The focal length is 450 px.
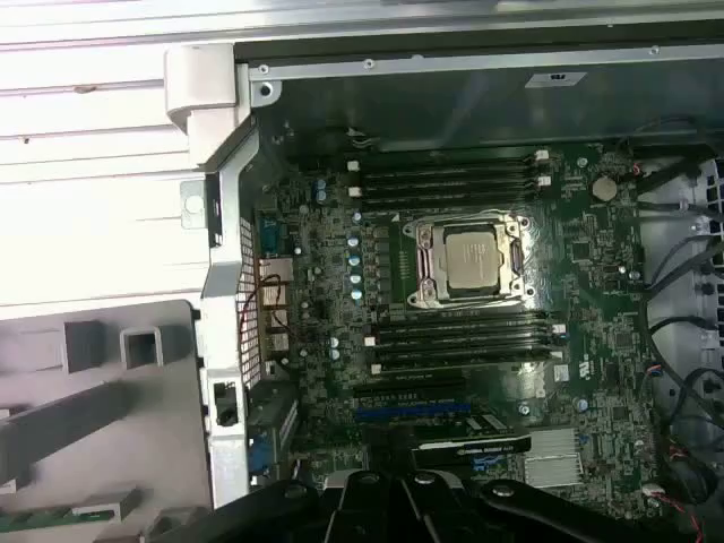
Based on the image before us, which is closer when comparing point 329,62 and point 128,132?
point 329,62

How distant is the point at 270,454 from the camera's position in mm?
241

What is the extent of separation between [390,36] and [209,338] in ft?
0.54

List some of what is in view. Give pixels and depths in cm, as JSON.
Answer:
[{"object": "grey holder", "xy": [102, 424], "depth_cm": 33.3}]

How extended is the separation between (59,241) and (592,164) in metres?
0.45

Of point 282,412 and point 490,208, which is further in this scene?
point 490,208

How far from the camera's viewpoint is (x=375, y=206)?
1.172ft

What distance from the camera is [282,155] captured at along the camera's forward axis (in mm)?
303

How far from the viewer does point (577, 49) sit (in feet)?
0.71

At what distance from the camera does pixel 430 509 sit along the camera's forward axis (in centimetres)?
10.4

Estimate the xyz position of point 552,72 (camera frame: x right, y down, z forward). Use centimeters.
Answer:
(10.4, -11.1, 23.9)

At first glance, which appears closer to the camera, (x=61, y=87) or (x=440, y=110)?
(x=440, y=110)

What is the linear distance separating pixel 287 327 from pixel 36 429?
167 millimetres

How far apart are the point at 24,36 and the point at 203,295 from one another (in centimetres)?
34.6

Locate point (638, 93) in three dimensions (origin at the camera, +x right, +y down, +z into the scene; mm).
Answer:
(167, -111, 266)

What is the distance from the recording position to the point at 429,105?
27.3cm

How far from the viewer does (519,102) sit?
28.0 centimetres

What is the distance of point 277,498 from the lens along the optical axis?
0.351ft
